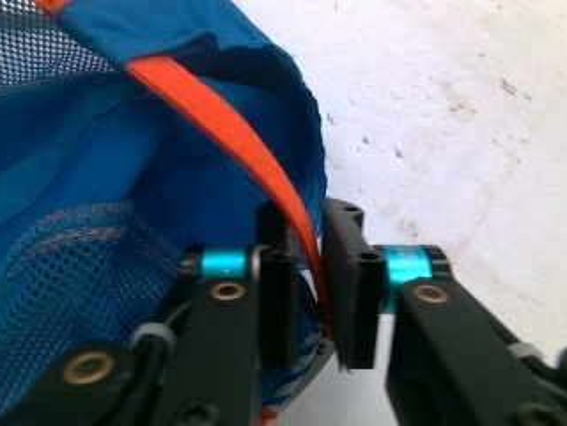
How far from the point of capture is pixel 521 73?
18.9cm

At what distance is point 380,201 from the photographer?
5.72 inches

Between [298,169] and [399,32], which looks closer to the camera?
[298,169]

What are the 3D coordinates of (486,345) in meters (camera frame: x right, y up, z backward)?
(0.028, -0.019, -0.055)

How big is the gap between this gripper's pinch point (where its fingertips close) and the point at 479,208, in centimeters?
8.1

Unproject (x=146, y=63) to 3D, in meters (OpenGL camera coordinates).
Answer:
(-0.027, 0.030, -0.075)

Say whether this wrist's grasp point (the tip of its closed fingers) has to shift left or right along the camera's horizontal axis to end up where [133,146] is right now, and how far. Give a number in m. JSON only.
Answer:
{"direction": "left", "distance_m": 0.040}

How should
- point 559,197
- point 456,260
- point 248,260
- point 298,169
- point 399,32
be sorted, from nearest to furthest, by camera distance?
1. point 248,260
2. point 298,169
3. point 456,260
4. point 559,197
5. point 399,32

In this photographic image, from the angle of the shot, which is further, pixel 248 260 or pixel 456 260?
pixel 456 260

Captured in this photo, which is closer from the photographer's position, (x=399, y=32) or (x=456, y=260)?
(x=456, y=260)

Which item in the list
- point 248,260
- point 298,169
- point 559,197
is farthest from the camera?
point 559,197

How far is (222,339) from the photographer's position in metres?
0.054

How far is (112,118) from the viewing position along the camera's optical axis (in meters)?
0.090

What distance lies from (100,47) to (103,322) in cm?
5.4

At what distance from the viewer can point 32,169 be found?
0.098m

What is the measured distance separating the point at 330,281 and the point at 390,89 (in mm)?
114

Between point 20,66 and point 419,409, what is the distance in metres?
0.147

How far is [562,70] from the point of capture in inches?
7.67

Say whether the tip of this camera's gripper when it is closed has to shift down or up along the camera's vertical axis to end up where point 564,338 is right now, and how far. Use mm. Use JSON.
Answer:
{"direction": "down", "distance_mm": 36}

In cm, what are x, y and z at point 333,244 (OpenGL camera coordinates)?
(1.1, -0.7, -8.7)

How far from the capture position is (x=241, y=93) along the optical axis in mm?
101

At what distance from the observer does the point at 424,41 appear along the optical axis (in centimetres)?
18.7

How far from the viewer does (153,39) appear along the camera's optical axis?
7.9cm

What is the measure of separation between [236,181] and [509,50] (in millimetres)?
166

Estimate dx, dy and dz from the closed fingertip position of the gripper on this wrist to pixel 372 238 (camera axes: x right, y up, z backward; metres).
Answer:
(0.026, -0.002, -0.025)

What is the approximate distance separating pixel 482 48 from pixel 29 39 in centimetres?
19.7

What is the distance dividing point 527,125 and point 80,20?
0.180 m
